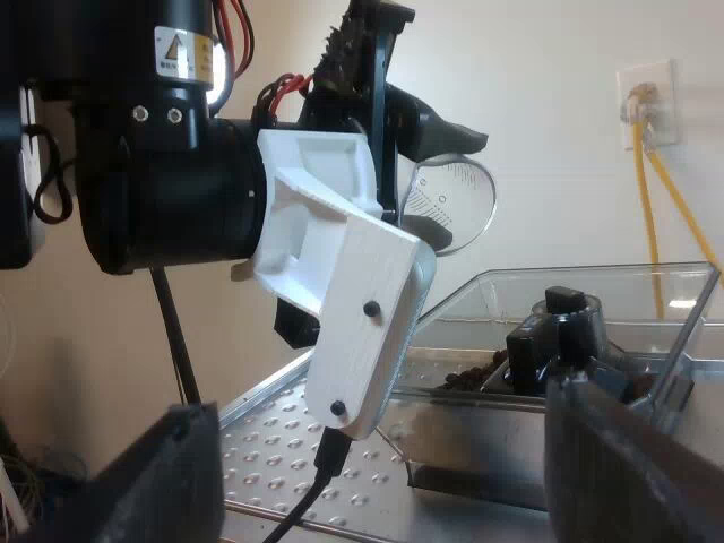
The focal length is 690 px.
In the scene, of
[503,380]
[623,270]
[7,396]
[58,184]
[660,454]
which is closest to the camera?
[660,454]

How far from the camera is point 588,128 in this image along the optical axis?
1.066 m

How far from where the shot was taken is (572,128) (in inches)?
42.48

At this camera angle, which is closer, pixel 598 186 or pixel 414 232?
pixel 414 232

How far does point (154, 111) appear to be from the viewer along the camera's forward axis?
0.784 feet

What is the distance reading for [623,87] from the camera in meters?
1.021

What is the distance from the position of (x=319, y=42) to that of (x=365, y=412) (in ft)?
3.784

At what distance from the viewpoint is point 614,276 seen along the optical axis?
0.380 metres

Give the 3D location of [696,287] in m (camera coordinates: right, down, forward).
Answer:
(0.166, 0.002, 0.357)

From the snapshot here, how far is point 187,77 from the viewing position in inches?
9.52

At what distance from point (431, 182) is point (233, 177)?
0.112 meters

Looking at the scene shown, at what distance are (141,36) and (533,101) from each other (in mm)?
952

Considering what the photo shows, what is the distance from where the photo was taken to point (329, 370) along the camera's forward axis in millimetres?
257

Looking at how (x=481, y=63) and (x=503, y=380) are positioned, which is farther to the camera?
(x=481, y=63)

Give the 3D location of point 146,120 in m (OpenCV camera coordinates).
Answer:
(-0.077, -0.056, 0.238)

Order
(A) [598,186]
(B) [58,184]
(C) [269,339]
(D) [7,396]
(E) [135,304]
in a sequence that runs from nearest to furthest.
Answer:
(B) [58,184]
(A) [598,186]
(C) [269,339]
(E) [135,304]
(D) [7,396]

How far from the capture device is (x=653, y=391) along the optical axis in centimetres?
24.9

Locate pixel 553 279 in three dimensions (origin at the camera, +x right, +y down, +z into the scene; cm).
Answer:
(10.5, -0.2, 39.8)

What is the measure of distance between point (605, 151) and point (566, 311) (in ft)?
2.597

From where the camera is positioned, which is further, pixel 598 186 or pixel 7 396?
pixel 7 396

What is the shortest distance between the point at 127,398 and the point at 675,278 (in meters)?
2.035

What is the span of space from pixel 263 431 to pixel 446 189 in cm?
18.6

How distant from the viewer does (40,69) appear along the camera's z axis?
228 millimetres
